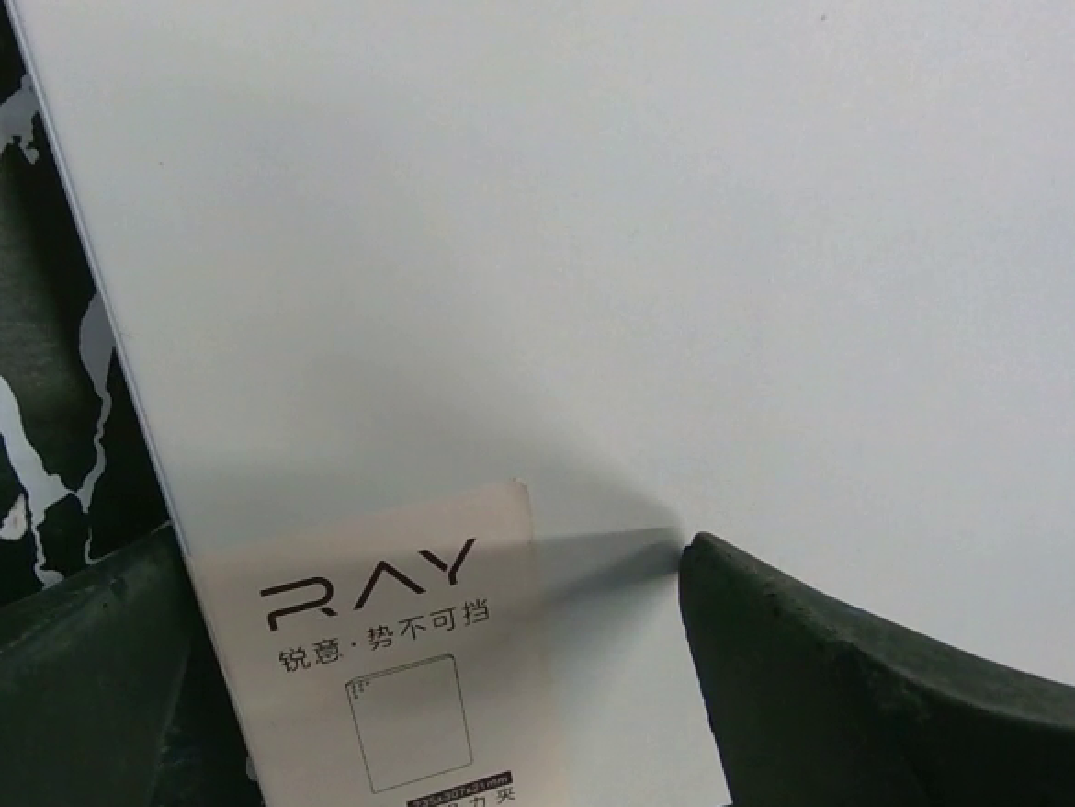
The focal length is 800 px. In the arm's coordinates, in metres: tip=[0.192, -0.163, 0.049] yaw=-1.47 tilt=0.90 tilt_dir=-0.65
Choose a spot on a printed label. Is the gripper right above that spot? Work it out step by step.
Printed label: at (377, 611)
Going straight down, the gripper lands at: (439, 543)
Error right in the picture ≈ -0.019 m
Error up in the picture ≈ -0.005 m
Picture right, in the arm's axes = (cos(yaw), sin(yaw)) = (cos(-1.47), sin(-1.47)) = (0.101, -0.995)
Picture up, in the arm's axes = (-sin(yaw), cos(yaw)) = (0.995, 0.101)
Move = error right · picture right + error up · picture up = -0.019 · (0.101, -0.995) + (-0.005) · (0.995, 0.101) = (-0.007, 0.018) m
Goal = tip + move = (0.192, -0.163) + (-0.007, 0.018) = (0.185, -0.145) m
Distance to move = √((-0.007)² + 0.018²) = 0.019 m
Lined up (within 0.02 m)? 0.019 < 0.02, so yes
